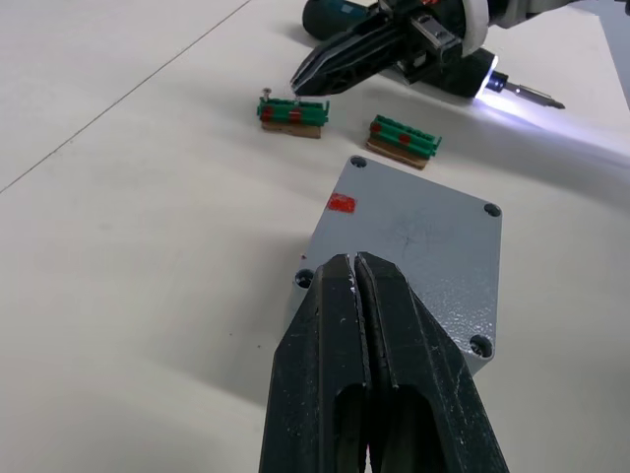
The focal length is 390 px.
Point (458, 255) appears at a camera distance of 14.5 centimeters.
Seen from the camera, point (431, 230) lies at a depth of 15.1 centimeters.
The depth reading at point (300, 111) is 23.5 centimeters.
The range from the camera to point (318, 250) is 13.5 centimeters.
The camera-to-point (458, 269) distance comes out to 14.1 centimeters.
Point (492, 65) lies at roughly 29.5 centimeters from the camera.
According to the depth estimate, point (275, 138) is 23.8 centimeters from the camera.
